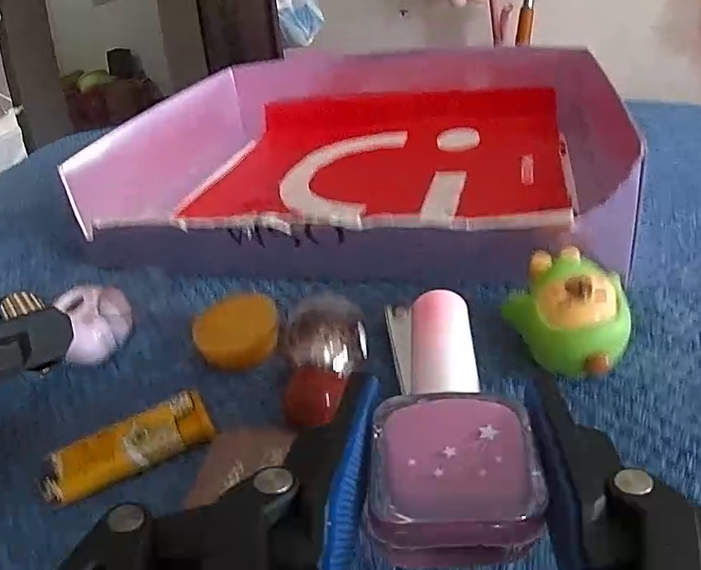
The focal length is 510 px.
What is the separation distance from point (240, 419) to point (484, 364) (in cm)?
9.4

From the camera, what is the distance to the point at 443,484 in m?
0.086

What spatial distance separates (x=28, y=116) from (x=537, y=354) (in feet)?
8.215

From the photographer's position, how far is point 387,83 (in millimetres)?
392

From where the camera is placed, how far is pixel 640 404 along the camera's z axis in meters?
0.152

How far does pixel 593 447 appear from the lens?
0.261 ft

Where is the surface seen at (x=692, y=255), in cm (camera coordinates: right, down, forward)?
(16.9, -1.3, 21.1)

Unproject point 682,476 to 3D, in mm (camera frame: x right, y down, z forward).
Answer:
(100, 62, 125)

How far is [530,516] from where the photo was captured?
0.079 m

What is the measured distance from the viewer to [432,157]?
0.350 metres

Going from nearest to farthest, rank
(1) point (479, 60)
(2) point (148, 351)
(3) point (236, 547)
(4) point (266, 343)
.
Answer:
(3) point (236, 547), (4) point (266, 343), (2) point (148, 351), (1) point (479, 60)

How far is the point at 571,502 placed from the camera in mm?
70

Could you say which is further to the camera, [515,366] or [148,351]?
[148,351]

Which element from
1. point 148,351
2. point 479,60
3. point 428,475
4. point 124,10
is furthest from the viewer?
point 124,10

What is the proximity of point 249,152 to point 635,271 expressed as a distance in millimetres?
322

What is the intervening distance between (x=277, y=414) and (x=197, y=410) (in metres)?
0.030

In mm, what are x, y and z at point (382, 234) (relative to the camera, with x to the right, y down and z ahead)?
(13, -21, 213)

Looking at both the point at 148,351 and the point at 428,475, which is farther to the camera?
the point at 148,351

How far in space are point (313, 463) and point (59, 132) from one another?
2.614 metres

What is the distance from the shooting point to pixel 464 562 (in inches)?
3.45

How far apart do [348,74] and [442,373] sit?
1.121 feet

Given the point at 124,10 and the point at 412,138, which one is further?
the point at 124,10

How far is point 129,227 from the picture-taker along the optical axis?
0.254 meters
